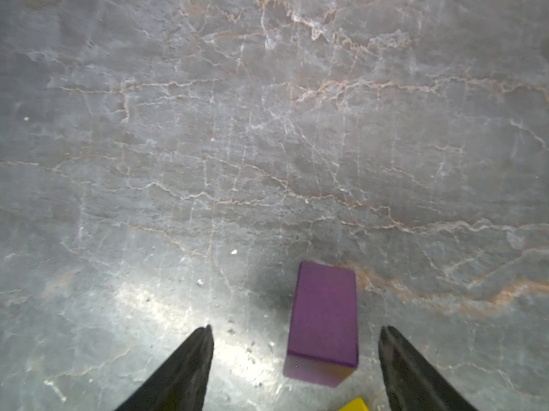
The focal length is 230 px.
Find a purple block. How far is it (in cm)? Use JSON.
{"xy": [322, 350], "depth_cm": 9.6}
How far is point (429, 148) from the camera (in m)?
0.121
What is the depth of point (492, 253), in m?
0.120
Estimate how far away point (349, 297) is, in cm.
11.2
